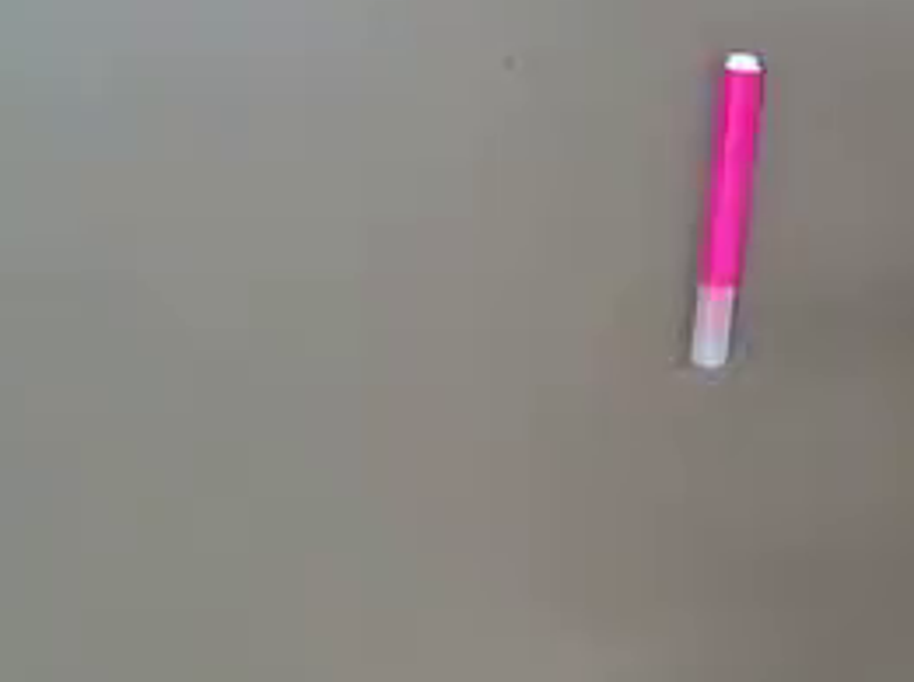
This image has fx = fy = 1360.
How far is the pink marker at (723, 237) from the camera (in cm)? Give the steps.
Physical size ≈ 13.2 cm
Endpoints: (707, 370), (746, 54)
Size in pixels = √((746 − 707)² + (370 − 54)²) = 318 px
Depth = focal length × physical size / size in pixels = 1360 × 13.2 / 318 = 56.5 cm
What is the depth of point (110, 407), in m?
0.59
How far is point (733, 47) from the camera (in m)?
0.56
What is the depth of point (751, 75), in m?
0.55
